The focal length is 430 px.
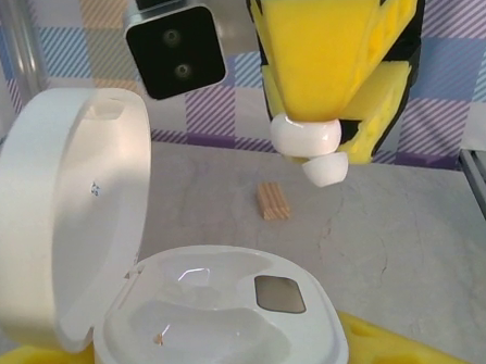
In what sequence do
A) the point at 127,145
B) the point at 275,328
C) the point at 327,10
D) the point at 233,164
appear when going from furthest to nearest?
1. the point at 233,164
2. the point at 327,10
3. the point at 127,145
4. the point at 275,328

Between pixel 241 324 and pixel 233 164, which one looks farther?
pixel 233 164

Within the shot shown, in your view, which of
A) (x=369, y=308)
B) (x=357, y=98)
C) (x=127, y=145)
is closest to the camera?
(x=127, y=145)

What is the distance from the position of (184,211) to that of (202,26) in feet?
1.133

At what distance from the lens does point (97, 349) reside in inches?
2.25

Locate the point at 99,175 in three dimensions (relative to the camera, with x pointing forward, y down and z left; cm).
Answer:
(8.1, -0.1, 2.8)

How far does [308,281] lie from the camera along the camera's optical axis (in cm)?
8.3

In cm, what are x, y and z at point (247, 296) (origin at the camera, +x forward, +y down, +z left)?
(7.3, 2.0, -0.1)

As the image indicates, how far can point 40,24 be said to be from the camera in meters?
0.720

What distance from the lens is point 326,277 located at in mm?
417

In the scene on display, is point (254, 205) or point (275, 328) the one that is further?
point (254, 205)

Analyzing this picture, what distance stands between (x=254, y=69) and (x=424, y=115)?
0.267m

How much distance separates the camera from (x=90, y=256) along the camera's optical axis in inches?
3.11

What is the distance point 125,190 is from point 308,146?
0.187ft

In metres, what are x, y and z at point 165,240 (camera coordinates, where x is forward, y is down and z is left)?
(0.464, 0.064, 0.085)

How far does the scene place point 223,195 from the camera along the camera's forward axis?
54.5 centimetres

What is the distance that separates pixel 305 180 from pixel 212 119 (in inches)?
9.19

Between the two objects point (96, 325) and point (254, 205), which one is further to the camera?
point (254, 205)

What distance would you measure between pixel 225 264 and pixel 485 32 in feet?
2.077

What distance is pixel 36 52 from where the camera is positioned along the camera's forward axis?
0.738 meters

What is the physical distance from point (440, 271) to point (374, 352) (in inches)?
15.79

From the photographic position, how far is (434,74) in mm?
623

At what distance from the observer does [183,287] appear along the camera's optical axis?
7.5 centimetres
